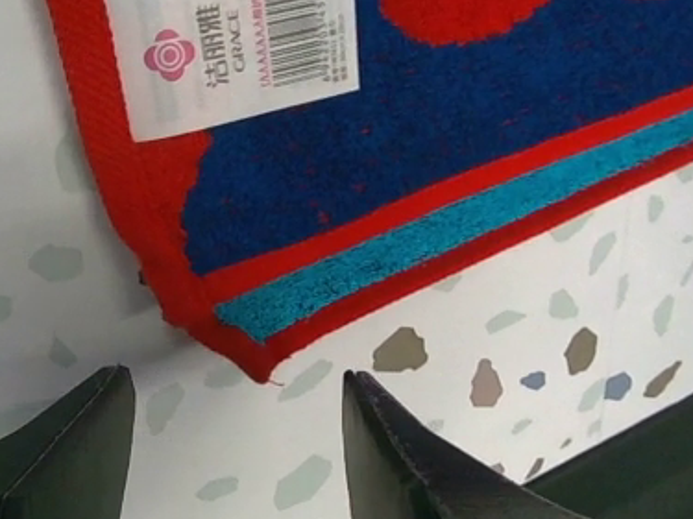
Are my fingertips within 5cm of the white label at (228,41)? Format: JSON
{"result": false}
